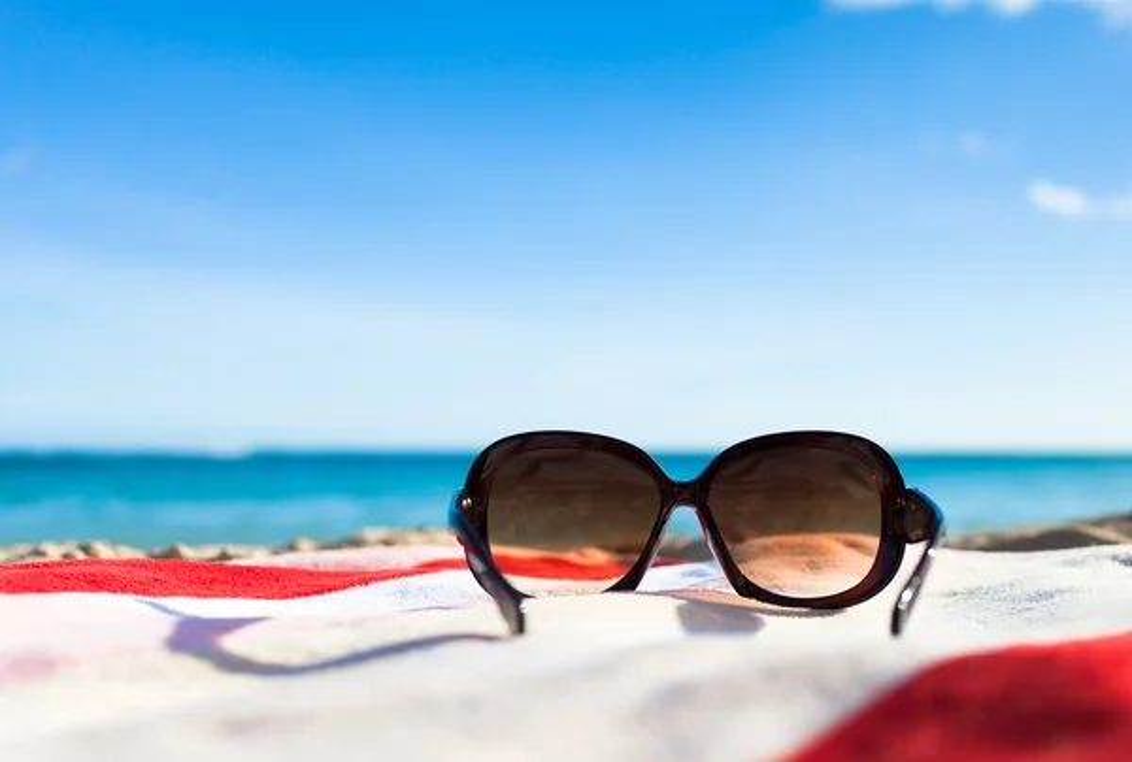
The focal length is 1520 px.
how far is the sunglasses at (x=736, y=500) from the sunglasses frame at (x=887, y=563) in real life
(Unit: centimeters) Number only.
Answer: 5.3
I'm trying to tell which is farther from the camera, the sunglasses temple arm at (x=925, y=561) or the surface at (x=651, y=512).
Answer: surface at (x=651, y=512)
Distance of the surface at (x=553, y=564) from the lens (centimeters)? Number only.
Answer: 47.7
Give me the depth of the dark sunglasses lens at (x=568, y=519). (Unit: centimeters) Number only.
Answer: 48.3
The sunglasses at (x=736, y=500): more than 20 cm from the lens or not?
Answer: Yes
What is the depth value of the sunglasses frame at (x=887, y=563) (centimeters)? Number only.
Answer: 44.2
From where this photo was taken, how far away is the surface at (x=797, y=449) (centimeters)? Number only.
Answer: 47.1
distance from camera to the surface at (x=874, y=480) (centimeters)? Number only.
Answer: 45.4
